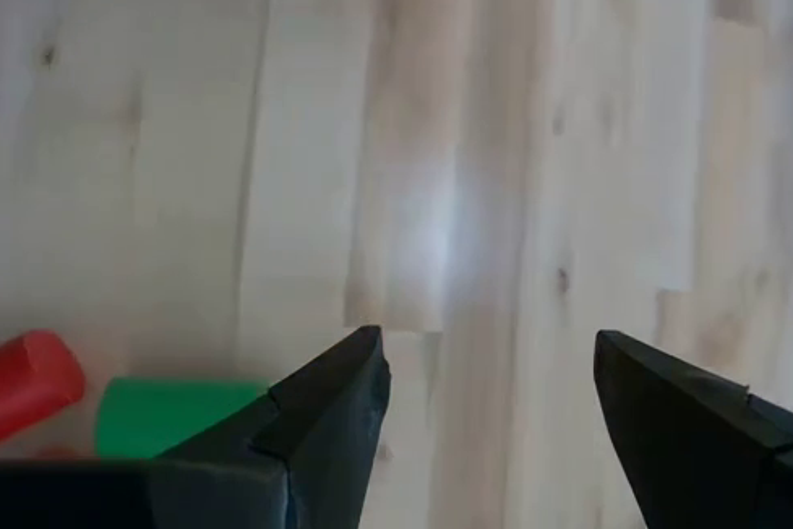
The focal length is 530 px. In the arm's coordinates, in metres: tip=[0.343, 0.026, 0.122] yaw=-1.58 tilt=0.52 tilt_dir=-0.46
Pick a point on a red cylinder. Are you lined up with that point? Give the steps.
Red cylinder: at (13, 385)
Spot straight below the gripper: (399, 331)
Error right in the picture ≈ -0.133 m
Error up in the picture ≈ -0.016 m
Picture right, in the arm's axes = (cos(yaw), sin(yaw)) = (cos(-1.58), sin(-1.58)) = (-0.009, -1.000)
Picture up, in the arm's axes = (-sin(yaw), cos(yaw)) = (1.000, -0.009)
Move = error right × picture right + error up × picture up = -0.133 × (-0.009, -1.000) + (-0.016) × (1.000, -0.009) = (-0.015, 0.133) m
Target = tip + move = (0.343, 0.026) + (-0.015, 0.133) = (0.328, 0.159) m
Length of the move = √((-0.015)² + 0.133²) = 0.134 m
Lined up (within 0.02 m)? 0.134 ≥ 0.02, so no
